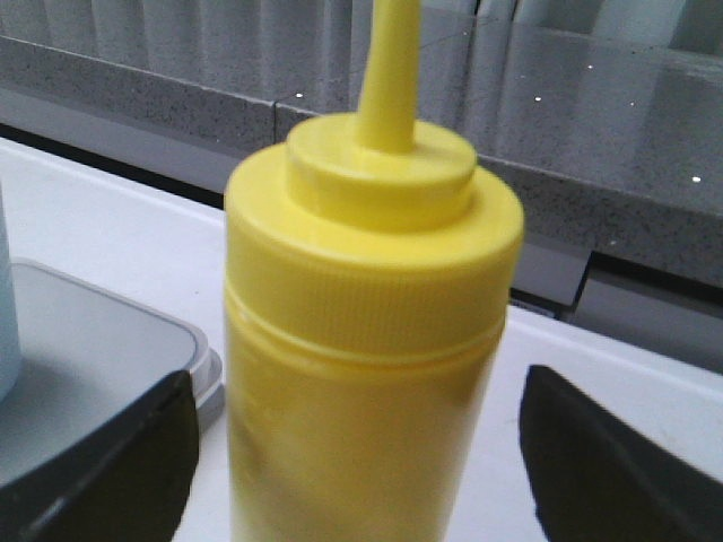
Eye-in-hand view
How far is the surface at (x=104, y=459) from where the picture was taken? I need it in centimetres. About 8.1 cm from the camera.
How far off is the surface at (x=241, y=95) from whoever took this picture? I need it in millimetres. The surface at (x=241, y=95) sits about 389 mm away.
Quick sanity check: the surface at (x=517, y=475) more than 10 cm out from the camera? Yes
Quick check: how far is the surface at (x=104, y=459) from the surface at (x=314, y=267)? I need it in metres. About 0.042 m, straight-line.
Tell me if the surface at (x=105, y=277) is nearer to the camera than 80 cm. Yes
